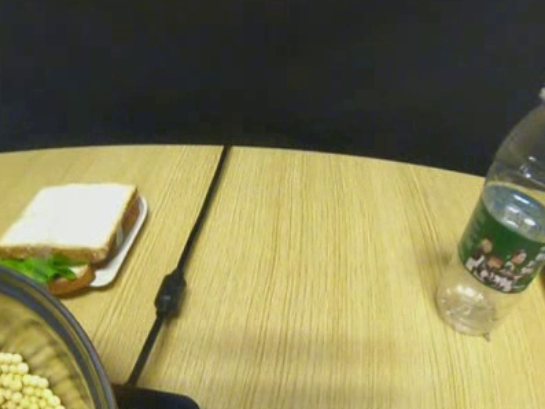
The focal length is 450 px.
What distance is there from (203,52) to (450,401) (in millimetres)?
428

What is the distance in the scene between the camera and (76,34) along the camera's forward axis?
41.9 cm

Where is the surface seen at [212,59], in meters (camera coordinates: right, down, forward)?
(-0.054, -0.183, 0.458)

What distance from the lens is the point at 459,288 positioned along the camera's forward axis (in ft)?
0.995

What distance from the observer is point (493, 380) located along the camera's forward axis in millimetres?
277

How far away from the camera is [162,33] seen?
1.420 feet

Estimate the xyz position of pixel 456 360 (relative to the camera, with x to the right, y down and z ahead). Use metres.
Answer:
(0.144, 0.117, 0.291)

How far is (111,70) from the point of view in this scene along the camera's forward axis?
455mm

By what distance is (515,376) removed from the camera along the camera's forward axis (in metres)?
0.281

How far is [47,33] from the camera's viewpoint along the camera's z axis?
411mm

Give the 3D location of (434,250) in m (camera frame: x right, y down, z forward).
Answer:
(0.153, 0.038, 0.393)

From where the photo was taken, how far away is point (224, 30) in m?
0.436

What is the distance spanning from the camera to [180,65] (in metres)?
0.460
